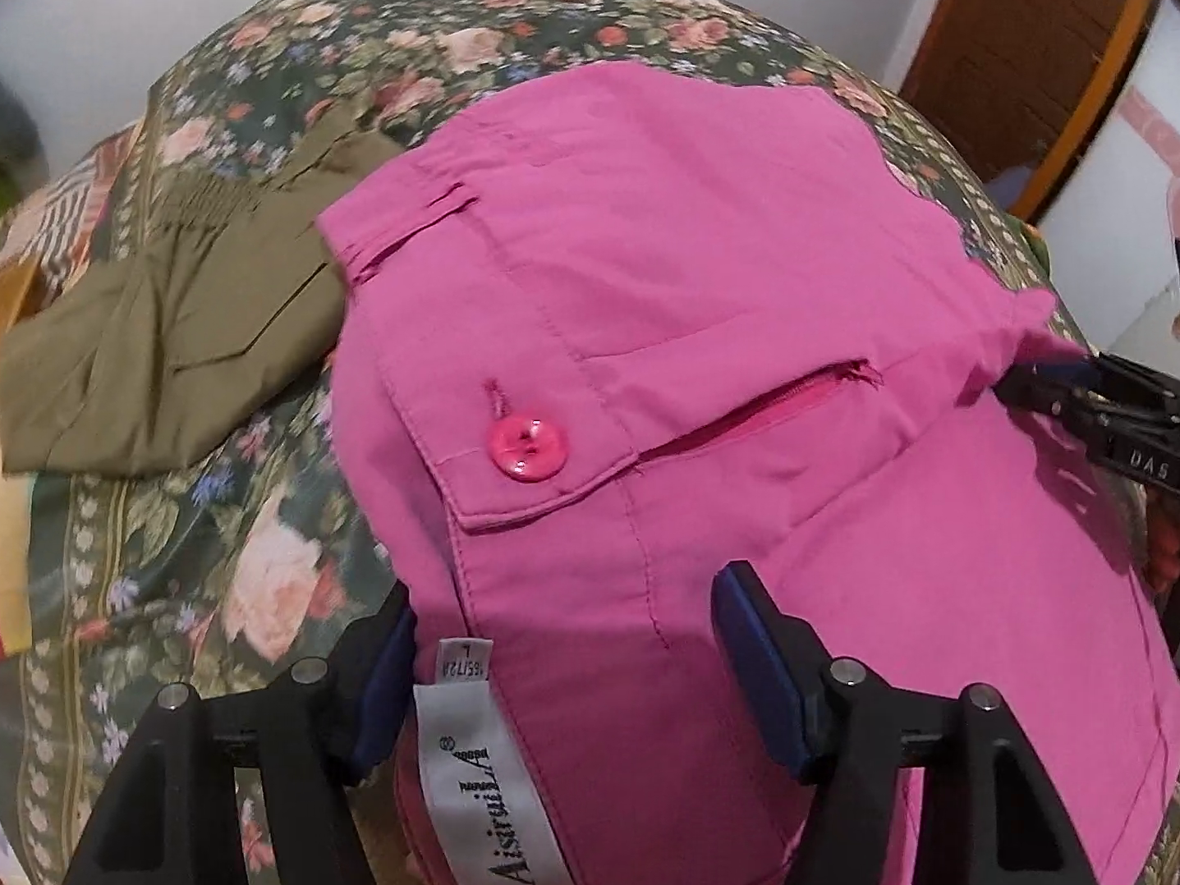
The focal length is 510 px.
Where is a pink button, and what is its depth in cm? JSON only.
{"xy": [525, 448], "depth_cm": 10.4}
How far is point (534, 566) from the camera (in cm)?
9.9
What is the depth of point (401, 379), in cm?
11.0
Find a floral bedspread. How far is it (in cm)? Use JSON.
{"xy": [167, 571], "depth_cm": 16.5}
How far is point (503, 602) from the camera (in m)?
0.096
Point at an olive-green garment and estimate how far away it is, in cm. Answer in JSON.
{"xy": [167, 341], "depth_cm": 21.4}
